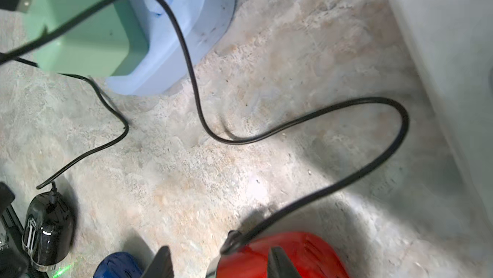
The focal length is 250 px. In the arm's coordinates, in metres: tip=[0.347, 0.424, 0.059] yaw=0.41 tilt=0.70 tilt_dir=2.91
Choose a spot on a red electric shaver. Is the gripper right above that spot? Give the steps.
Red electric shaver: at (308, 269)
Spot straight below the gripper: (264, 215)
Gap right in the picture: about 0.028 m
Gap up in the picture: about -0.006 m
Picture right, in the arm's axes = (cos(yaw), sin(yaw)) = (cos(0.41), sin(0.41)) = (0.917, 0.399)
Picture up, in the arm's axes = (-sin(yaw), cos(yaw)) = (-0.399, 0.917)
Move = gap right * picture right + gap up * picture up = 0.028 * (0.917, 0.399) + (-0.006) * (-0.399, 0.917) = (0.028, 0.006) m
Goal = tip + move = (0.347, 0.424) + (0.028, 0.006) = (0.375, 0.430) m
Distance to move = sqrt(0.028^2 + 0.006^2) = 0.029 m
Lined up (within 0.02 m)? 0.029 >= 0.02, so no
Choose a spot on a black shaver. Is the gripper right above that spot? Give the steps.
Black shaver: at (49, 230)
Spot straight below the gripper: (264, 215)
Gap right in the picture: about -0.222 m
Gap up in the picture: about -0.066 m
Picture right, in the arm's axes = (cos(yaw), sin(yaw)) = (cos(0.41), sin(0.41)) = (0.917, 0.399)
Picture up, in the arm's axes = (-sin(yaw), cos(yaw)) = (-0.399, 0.917)
Move = gap right * picture right + gap up * picture up = -0.222 * (0.917, 0.399) + (-0.066) * (-0.399, 0.917) = (-0.177, -0.149) m
Goal = tip + move = (0.347, 0.424) + (-0.177, -0.149) = (0.170, 0.275) m
Distance to move = sqrt((-0.177)^2 + (-0.149)^2) = 0.231 m
Lined up (within 0.02 m)? 0.231 >= 0.02, so no
